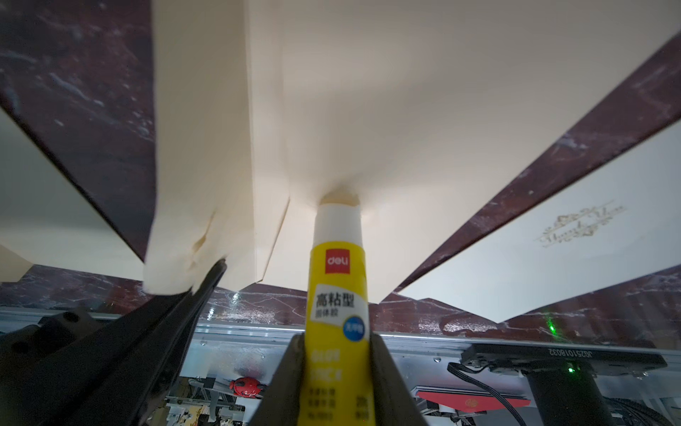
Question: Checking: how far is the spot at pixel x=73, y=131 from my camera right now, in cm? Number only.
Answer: 10.3

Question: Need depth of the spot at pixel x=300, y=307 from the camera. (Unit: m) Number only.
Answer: 0.245

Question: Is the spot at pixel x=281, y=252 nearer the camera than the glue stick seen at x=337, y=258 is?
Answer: no

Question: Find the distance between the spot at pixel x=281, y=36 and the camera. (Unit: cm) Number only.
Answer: 7.1

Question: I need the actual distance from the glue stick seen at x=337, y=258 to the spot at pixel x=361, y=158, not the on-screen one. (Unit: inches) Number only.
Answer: 1.6

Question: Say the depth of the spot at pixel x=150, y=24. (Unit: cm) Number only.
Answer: 7.2

